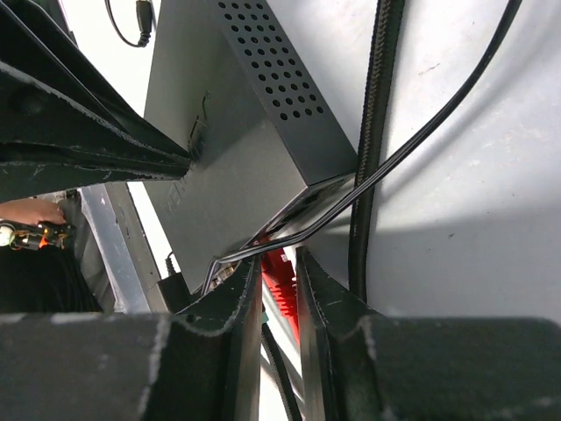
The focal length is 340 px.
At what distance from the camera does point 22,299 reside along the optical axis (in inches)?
32.23

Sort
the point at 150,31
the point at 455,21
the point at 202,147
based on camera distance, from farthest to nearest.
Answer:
the point at 150,31 > the point at 202,147 > the point at 455,21

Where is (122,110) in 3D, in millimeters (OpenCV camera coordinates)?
(-69, -44, 145)

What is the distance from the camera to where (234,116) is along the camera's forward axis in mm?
127

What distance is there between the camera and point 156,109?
0.607 feet

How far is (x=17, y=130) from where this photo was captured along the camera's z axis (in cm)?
9.0

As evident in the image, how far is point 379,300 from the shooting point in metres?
0.13

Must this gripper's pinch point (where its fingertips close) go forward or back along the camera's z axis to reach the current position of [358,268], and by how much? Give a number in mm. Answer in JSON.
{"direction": "back", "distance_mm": 22}

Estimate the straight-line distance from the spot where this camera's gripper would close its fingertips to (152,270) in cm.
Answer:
33.2

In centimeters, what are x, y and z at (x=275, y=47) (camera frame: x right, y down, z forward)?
(-0.3, -5.9, 12.2)

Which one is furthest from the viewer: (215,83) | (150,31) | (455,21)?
(150,31)

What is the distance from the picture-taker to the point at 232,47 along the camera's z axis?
0.376 feet

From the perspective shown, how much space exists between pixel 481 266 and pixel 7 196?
140mm

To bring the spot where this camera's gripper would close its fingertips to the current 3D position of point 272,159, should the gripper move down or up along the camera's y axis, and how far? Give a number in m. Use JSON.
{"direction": "up", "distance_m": 0.035}

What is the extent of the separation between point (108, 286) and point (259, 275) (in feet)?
3.07

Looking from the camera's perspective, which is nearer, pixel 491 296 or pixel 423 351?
pixel 423 351

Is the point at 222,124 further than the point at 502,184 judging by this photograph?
Yes

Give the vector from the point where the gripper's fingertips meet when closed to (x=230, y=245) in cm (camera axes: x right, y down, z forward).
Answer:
(-2.5, -0.2, 1.3)

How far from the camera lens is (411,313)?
0.12 metres

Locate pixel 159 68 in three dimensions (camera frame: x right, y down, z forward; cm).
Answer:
(-6.2, -7.1, 16.8)

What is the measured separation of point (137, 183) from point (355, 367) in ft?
1.24

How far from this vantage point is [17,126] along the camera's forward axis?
0.09 meters

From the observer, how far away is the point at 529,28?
70 mm

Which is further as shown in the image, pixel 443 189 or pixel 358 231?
pixel 358 231

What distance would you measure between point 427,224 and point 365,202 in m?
0.02

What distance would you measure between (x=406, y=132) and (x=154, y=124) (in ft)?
0.48
